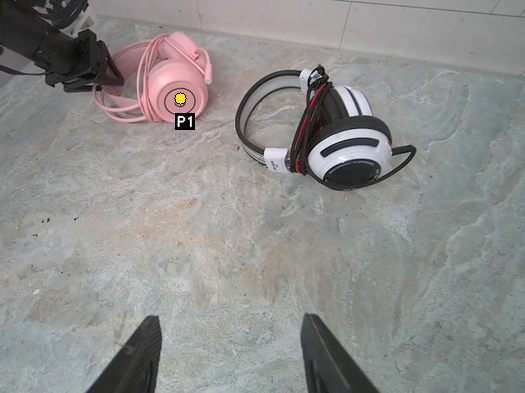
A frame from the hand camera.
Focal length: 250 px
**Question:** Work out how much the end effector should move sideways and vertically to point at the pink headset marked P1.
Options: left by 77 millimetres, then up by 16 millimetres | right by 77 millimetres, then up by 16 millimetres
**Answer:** left by 77 millimetres, then up by 16 millimetres

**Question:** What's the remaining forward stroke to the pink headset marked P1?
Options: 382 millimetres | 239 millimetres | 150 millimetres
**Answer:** 382 millimetres

